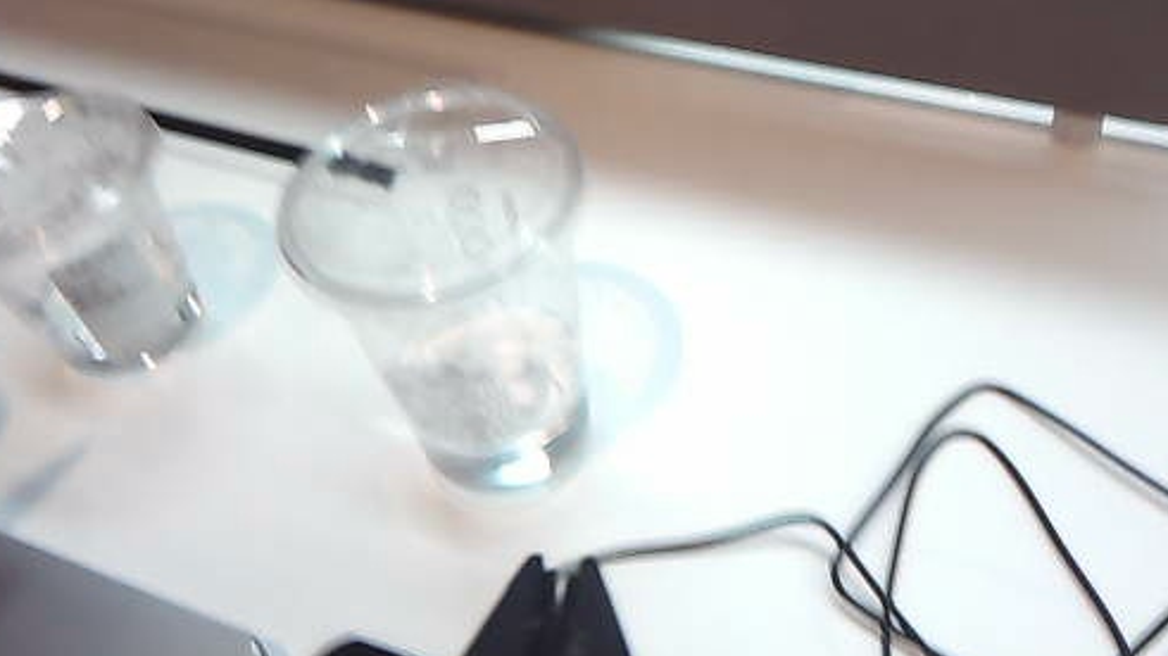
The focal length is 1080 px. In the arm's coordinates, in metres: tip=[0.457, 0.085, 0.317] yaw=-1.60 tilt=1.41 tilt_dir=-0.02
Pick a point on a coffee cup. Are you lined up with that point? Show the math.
Coffee cup: pixel (60, 226)
Going straight down, the gripper lands: below the image
Offset right in the image ≈ -0.234 m
Offset up in the image ≈ 0.247 m
Image right, in the arm's axes = (cos(yaw), sin(yaw)) = (cos(-1.60), sin(-1.60)) = (-0.029, -1.000)
Image up, in the arm's axes = (-sin(yaw), cos(yaw)) = (1.000, -0.029)
Move = offset right * image right + offset up * image up = -0.234 * (-0.029, -1.000) + 0.247 * (1.000, -0.029) = (0.254, 0.227) m
Goal = tip + move = (0.457, 0.085) + (0.254, 0.227) = (0.711, 0.312) m
Distance to move = sqrt(0.254^2 + 0.227^2) = 0.341 m
Lined up (within 0.02 m)? 0.341 >= 0.02, so no
